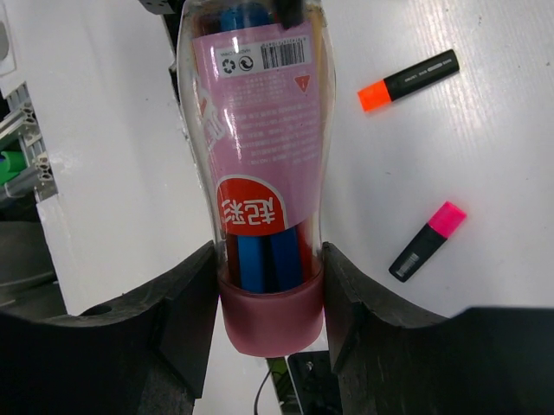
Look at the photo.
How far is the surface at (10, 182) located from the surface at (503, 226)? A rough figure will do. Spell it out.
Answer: eighty-eight centimetres
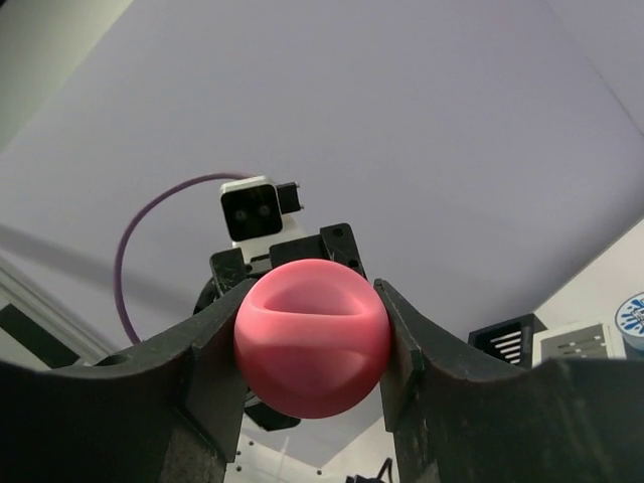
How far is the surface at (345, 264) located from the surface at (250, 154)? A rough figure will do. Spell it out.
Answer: fifty centimetres
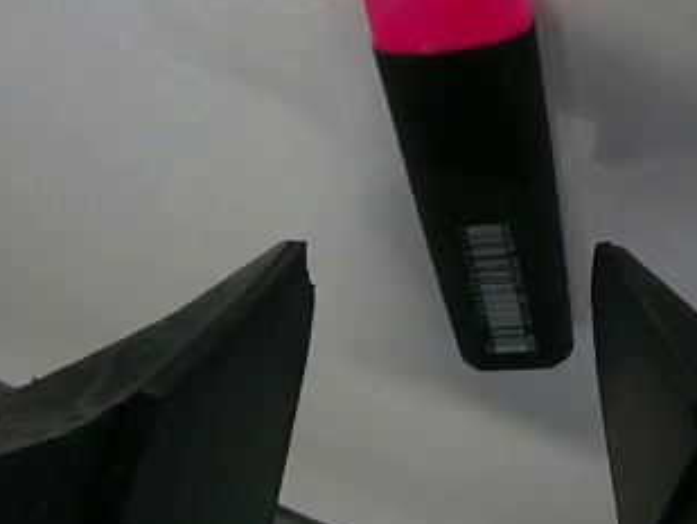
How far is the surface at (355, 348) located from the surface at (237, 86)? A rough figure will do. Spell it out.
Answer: seven centimetres
